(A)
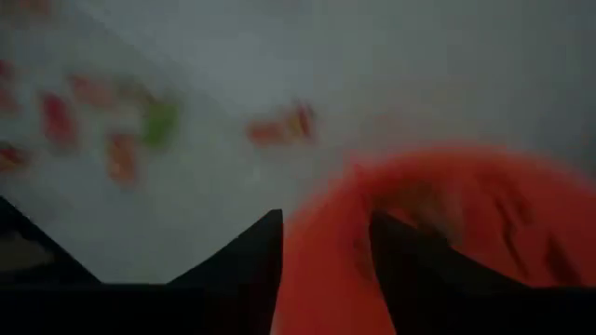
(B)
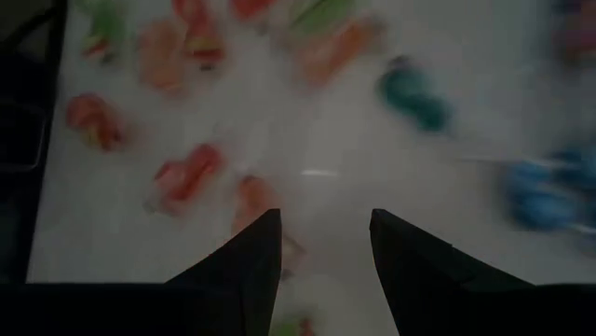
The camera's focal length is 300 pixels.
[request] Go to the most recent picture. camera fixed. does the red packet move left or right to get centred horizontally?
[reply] right
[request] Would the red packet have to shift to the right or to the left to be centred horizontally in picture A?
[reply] right
